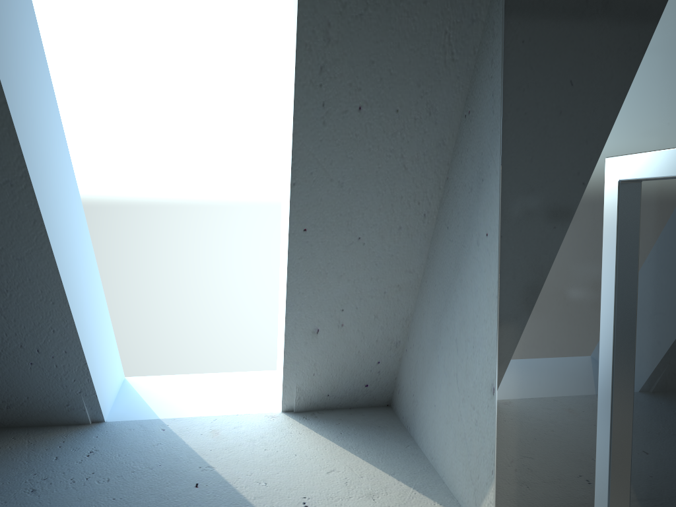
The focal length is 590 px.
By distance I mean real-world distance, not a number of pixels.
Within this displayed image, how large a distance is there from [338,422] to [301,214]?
0.92m

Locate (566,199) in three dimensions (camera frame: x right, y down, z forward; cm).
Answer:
(40, -10, 103)

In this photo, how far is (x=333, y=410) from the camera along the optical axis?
2.32 metres

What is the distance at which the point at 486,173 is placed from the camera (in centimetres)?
138

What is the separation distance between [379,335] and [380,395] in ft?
1.19

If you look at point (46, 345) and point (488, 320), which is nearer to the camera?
point (488, 320)

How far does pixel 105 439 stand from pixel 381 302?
3.52ft

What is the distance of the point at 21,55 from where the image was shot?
145 centimetres

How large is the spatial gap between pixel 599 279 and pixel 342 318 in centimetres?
114

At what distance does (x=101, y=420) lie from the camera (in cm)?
220

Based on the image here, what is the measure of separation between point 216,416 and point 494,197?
1.45m

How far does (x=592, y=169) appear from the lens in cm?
95

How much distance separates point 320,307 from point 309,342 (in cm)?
18

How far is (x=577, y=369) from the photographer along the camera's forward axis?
1005mm

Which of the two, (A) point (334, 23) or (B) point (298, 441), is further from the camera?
(B) point (298, 441)

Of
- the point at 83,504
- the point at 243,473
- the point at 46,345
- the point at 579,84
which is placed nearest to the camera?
the point at 579,84

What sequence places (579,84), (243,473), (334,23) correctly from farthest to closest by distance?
(243,473) > (334,23) > (579,84)

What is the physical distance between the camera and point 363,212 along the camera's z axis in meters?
1.70

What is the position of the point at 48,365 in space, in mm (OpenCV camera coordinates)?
(-970, 375, 1962)

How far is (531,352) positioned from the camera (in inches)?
46.0

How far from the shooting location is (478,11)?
135 centimetres

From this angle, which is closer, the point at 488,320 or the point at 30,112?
the point at 488,320

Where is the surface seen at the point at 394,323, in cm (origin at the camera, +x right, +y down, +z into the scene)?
(20, 24, 204)
